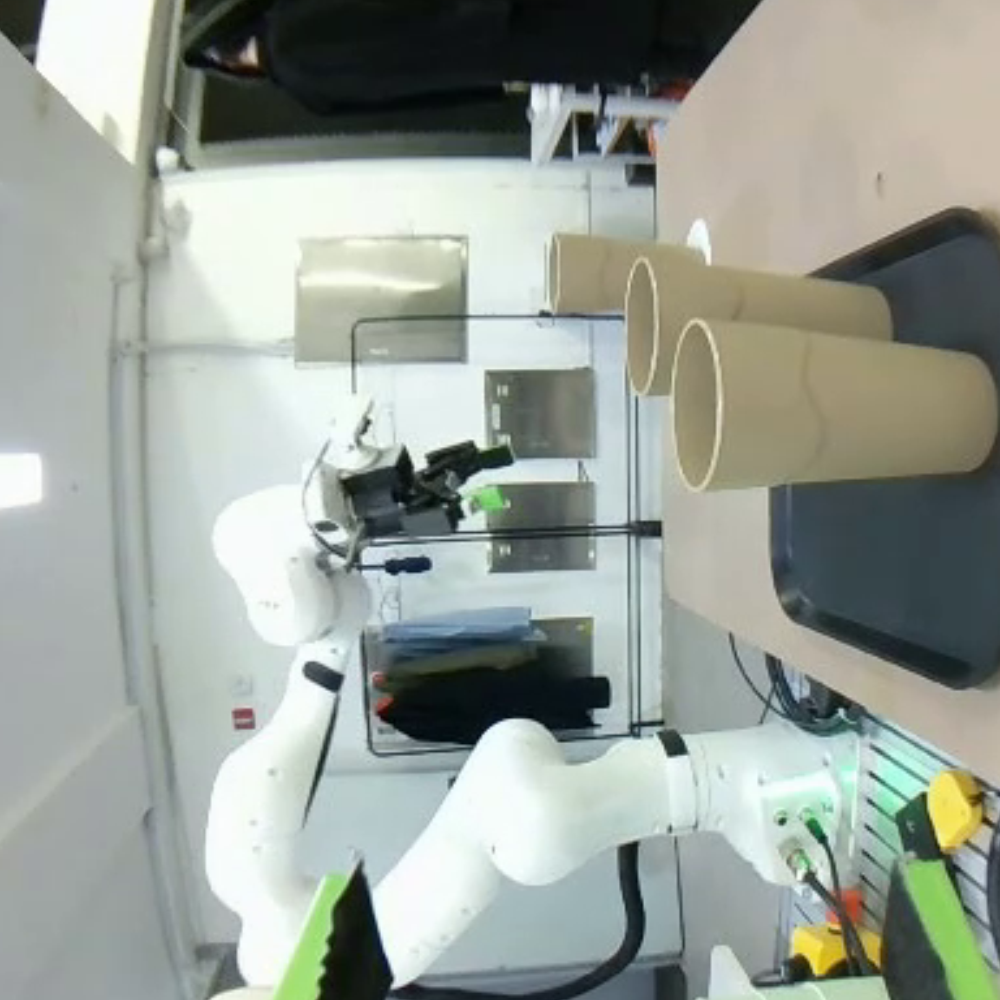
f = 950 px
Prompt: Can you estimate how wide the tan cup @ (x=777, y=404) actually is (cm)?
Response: 7.1 cm

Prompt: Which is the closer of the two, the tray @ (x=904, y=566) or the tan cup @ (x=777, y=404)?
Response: the tan cup

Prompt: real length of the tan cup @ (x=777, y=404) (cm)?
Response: 17.1 cm

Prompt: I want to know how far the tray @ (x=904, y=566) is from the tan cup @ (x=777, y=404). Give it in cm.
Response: 19.2 cm

